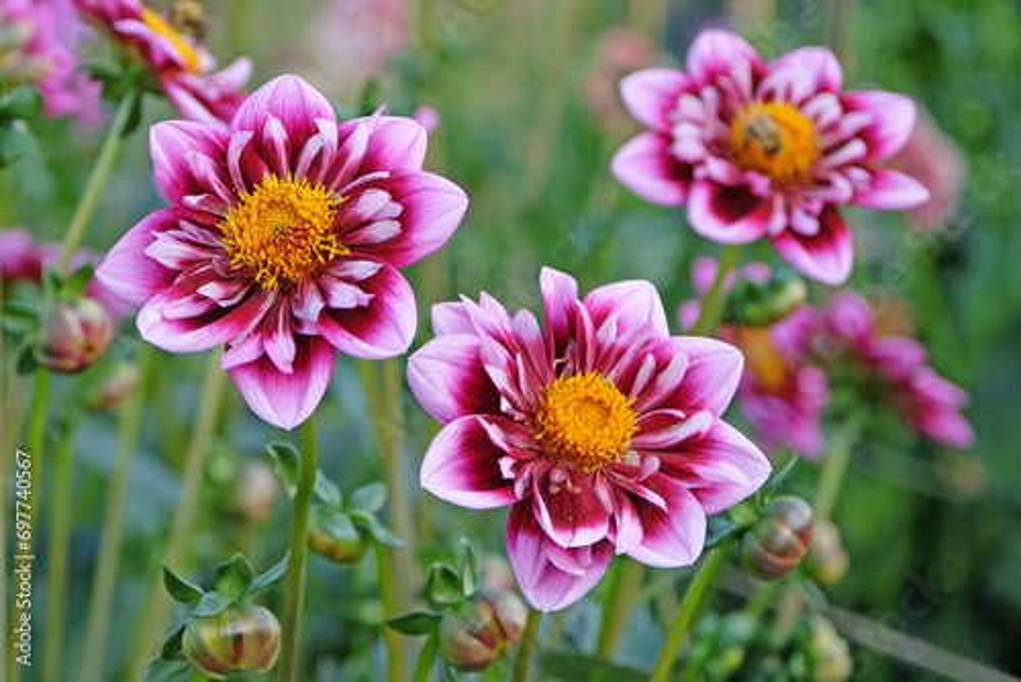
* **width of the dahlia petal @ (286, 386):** 21 millimeters
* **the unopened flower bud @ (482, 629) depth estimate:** 415 millimeters
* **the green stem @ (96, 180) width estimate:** 5 millimeters
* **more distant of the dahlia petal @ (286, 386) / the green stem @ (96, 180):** the green stem
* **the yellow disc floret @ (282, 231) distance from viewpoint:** 405 millimeters
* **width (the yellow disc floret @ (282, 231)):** 25 millimeters
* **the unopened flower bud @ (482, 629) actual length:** 21 millimeters
